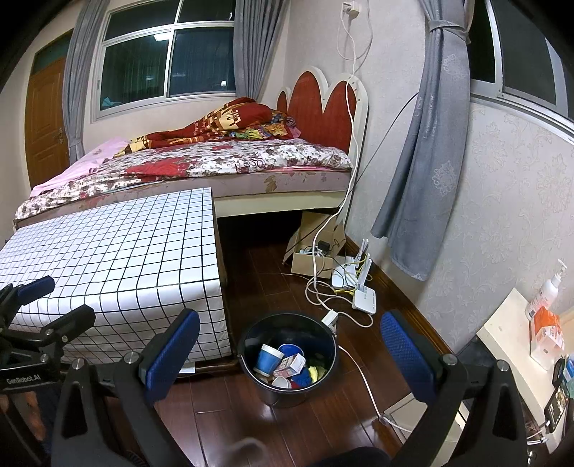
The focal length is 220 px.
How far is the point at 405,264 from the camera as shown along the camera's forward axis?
0.651 m

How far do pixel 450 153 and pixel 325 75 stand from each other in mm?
1173

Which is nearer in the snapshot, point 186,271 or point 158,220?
point 186,271

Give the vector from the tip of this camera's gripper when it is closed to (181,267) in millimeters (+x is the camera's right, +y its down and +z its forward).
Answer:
(-214, 3, 269)

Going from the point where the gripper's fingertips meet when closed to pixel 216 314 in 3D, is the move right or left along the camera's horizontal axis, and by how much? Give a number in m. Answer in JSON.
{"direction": "left", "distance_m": 0.151}

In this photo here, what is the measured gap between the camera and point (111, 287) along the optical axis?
0.327 metres

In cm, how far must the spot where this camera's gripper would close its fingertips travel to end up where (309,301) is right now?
83.8

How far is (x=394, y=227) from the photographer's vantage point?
739 mm

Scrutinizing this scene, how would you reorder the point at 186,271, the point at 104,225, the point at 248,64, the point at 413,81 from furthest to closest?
the point at 248,64
the point at 413,81
the point at 104,225
the point at 186,271

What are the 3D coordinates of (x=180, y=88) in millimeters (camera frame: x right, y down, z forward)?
(-1111, -1619, 1606)

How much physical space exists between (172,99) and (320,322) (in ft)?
7.711

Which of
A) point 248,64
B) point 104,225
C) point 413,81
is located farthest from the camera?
point 248,64

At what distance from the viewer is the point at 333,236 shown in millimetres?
1216

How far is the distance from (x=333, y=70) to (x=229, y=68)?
129.0 centimetres

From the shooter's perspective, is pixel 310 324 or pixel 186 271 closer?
pixel 186 271

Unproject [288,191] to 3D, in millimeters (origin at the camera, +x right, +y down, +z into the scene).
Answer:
(-4, -263, 1005)

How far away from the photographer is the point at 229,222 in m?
1.458

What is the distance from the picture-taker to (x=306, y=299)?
95.5 cm

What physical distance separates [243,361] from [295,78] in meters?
2.116

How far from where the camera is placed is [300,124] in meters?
1.504

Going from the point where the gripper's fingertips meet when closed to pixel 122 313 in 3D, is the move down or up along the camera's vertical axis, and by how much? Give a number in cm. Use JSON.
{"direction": "down", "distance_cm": 9.1}

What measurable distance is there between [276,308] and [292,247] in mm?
364

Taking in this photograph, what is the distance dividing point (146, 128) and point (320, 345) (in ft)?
7.773

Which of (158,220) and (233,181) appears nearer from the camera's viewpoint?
(158,220)

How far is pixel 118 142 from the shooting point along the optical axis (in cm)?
135.5

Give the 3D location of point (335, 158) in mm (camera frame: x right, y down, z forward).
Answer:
(225, -433, 998)

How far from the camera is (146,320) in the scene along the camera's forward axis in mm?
358
